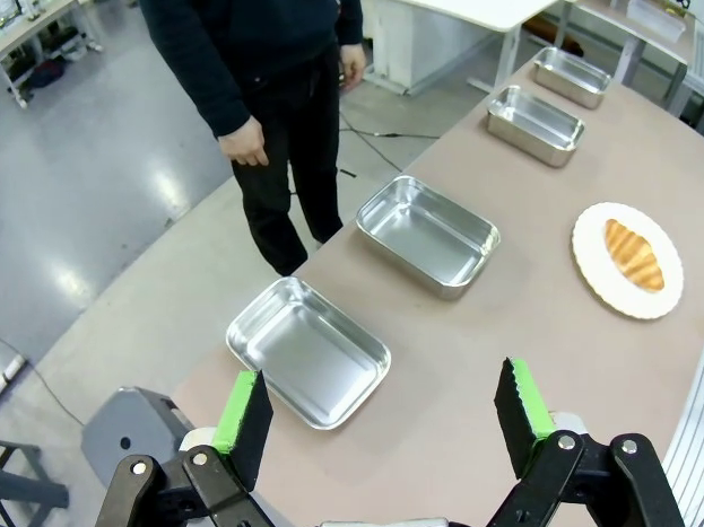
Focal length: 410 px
> Estimate the true distance between the desk seen at 500,331 and the point at 188,51. Measure in m.
0.671
> Along the viewing direction, how far away is the desk seen at 500,331? Measure in m.
0.527
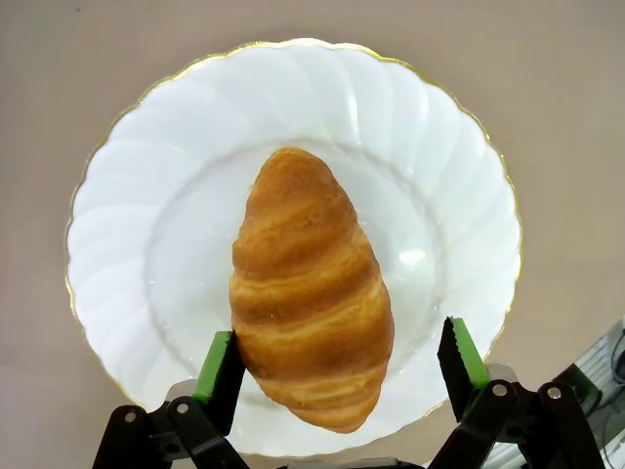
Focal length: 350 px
> Estimate the true distance between the plate seen at 127,194 and the point at 244,233. Measure in m.
0.054
> Along the viewing direction, how far away is the point at 441,257? Measure in m.
0.163
